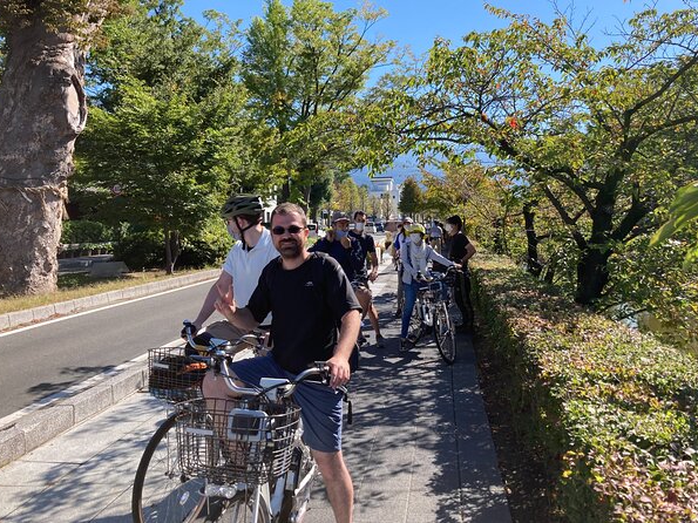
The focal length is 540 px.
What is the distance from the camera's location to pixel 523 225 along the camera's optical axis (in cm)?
1125

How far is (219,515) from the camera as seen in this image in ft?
8.05

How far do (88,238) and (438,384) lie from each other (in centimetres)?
2957

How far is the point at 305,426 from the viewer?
2.63m

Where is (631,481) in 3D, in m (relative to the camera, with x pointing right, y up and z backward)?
(1.09, -0.84, -2.05)

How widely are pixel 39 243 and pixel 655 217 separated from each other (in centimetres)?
1228

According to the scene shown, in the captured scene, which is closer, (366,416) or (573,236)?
(366,416)

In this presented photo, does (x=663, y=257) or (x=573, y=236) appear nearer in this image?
(x=663, y=257)

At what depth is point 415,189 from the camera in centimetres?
4566

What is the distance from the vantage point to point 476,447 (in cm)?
424

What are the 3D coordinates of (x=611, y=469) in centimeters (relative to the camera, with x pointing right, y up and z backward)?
(106, -84, -214)

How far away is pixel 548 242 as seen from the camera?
30.3 feet

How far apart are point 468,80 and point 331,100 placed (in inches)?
973

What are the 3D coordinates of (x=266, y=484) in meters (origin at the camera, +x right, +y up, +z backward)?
(-0.37, -1.00, -2.42)

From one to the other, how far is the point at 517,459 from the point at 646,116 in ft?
14.7

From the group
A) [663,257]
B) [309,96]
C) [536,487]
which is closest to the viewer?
[536,487]

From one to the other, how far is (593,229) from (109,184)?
15.1 metres

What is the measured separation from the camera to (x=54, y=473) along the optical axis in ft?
12.4

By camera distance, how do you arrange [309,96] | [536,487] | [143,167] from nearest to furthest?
[536,487], [143,167], [309,96]

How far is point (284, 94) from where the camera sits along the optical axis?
29.8 meters

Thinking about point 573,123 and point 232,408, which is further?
point 573,123

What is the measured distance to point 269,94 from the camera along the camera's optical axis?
31.1m

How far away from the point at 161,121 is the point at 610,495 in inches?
675
